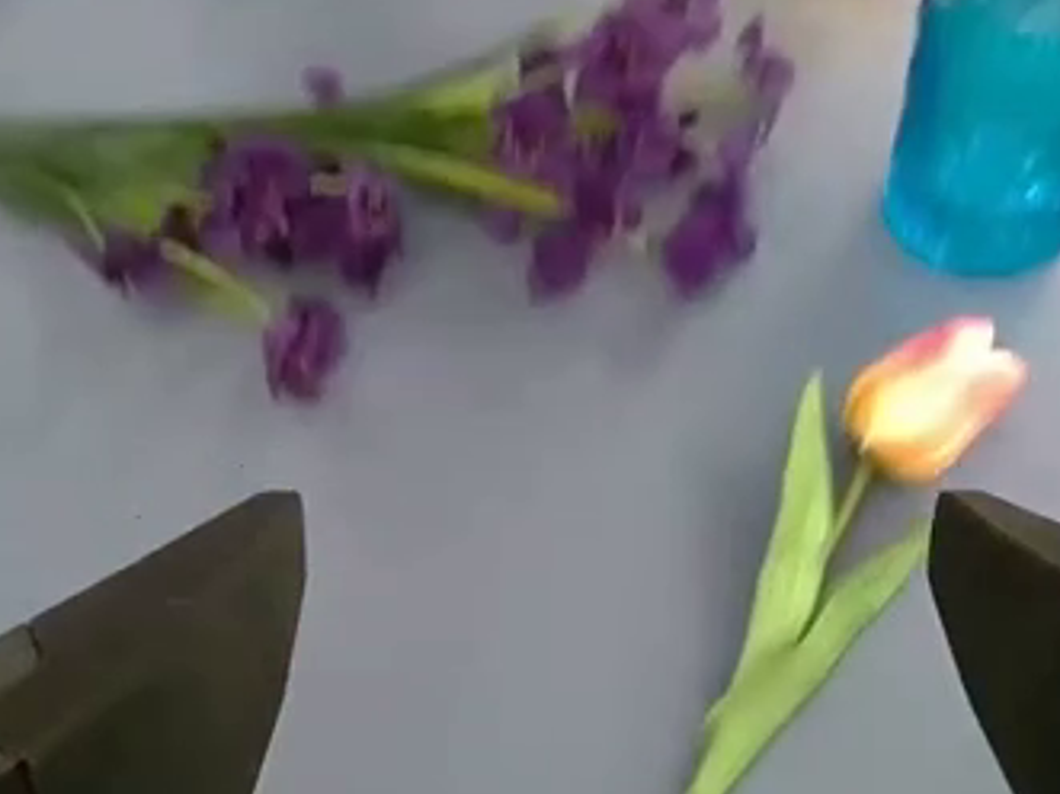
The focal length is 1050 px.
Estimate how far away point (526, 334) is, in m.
0.350
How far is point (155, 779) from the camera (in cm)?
7.2
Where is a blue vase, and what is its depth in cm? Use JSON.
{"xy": [1039, 24], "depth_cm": 27.4}
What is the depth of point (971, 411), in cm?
27.6
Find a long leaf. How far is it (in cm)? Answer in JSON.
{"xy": [776, 693], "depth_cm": 26.4}
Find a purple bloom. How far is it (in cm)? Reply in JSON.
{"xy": [305, 334], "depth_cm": 34.7}
